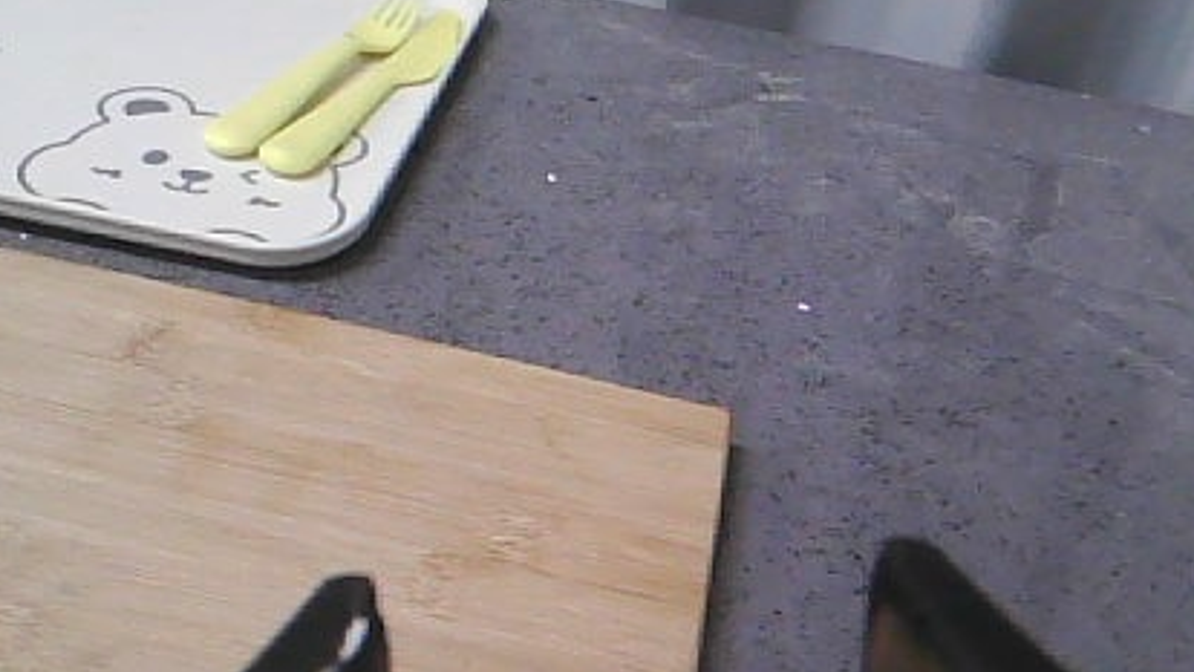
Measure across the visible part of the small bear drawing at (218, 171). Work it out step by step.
Physical span ~ 10.4 cm
Edge pixels: (73, 135), (342, 202)
Span in the image = sqrt((342 - 73)**2 + (202 - 135)**2) = 277 px
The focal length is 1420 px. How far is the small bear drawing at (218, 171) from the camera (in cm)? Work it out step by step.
Depth = focal length * physical span / span in the image = 1420 * 10.4 / 277 = 53.3 cm
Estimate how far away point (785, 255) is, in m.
0.550
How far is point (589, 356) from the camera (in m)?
0.475
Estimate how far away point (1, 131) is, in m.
0.524
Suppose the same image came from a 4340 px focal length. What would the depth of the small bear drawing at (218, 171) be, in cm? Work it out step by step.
Depth = focal length * physical span / span in the image = 4340 * 10.4 / 277 = 162.9 cm
